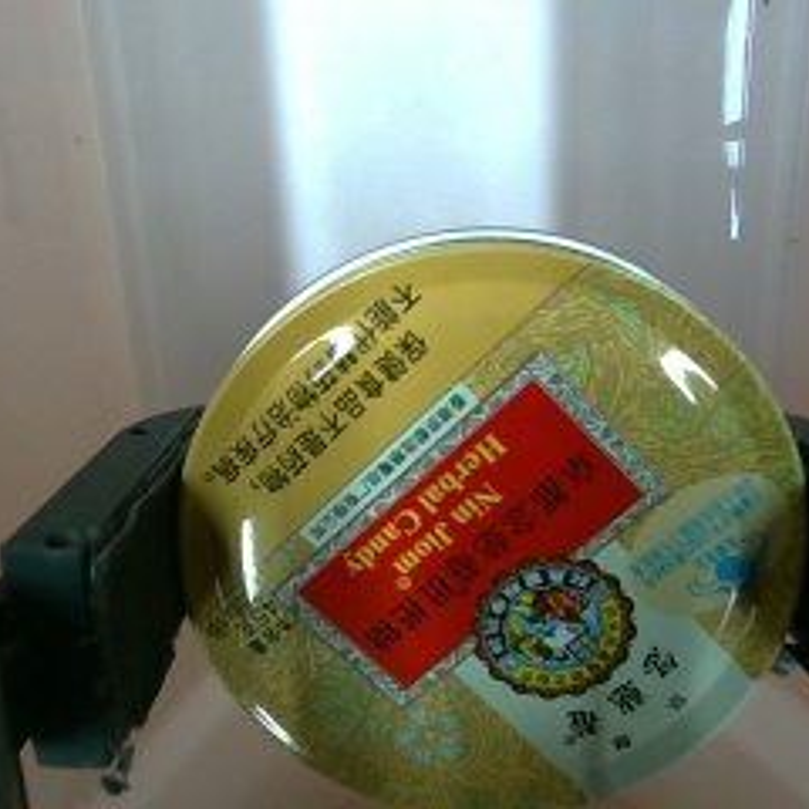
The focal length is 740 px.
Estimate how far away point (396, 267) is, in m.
0.067
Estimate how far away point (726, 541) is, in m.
0.071
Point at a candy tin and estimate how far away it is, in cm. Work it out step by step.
Pixel: (493, 480)
Edge pixels: (183, 519), (800, 519)
Apparent span = 800 - 183 = 617 px
Real span: about 6.0 cm
Distance = focal length * real span / apparent span = 740 * 6.0 / 617 = 7.2 cm
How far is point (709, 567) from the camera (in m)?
0.072
